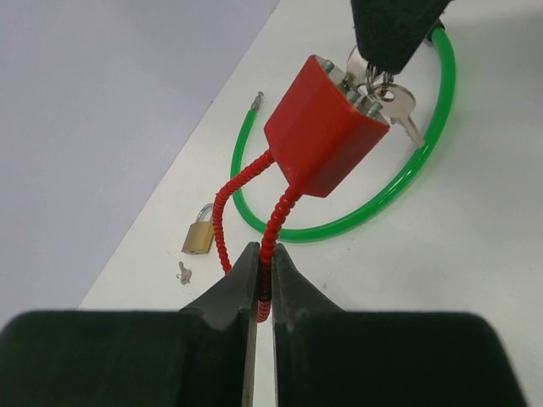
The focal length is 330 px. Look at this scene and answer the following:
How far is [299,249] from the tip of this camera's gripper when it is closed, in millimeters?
171

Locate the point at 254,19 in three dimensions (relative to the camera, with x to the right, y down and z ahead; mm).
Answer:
(-39, -368, 639)

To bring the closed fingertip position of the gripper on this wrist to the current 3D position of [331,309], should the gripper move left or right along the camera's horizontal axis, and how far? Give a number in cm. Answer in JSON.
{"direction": "right", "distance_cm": 1.7}

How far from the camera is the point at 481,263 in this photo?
0.21 m

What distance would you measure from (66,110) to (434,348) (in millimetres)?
623

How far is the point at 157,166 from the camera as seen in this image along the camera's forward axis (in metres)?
0.63

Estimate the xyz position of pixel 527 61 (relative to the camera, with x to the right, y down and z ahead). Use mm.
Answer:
(193, -112, 249)

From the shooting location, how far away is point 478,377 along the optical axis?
0.101 feet

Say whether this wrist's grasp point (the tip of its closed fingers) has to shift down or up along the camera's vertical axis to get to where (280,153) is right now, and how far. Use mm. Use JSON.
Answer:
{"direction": "up", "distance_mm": 35}

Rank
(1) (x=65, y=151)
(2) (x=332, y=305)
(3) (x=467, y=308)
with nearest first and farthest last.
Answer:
(2) (x=332, y=305) → (3) (x=467, y=308) → (1) (x=65, y=151)

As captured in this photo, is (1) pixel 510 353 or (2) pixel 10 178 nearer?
(1) pixel 510 353

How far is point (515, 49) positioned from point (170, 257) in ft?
1.48

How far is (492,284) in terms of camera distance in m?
0.20

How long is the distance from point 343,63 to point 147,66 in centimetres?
34.6

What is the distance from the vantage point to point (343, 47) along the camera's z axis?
42.6cm

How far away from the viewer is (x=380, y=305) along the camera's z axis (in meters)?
0.24

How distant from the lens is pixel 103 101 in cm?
54.4

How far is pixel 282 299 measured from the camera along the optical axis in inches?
3.31

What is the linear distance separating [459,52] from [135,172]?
53.4cm

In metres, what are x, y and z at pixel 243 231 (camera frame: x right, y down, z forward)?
(-0.037, 0.028, 0.389)

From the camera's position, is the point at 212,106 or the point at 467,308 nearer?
the point at 467,308

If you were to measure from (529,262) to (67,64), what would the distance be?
0.62 meters

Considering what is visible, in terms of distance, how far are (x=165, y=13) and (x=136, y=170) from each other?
27.6cm

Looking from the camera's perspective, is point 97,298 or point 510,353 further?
point 97,298

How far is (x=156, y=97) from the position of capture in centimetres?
58.8

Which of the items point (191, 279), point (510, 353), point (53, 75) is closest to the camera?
point (510, 353)

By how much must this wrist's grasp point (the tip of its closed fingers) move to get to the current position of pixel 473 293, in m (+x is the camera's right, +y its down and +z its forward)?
(0.128, 0.035, 0.053)
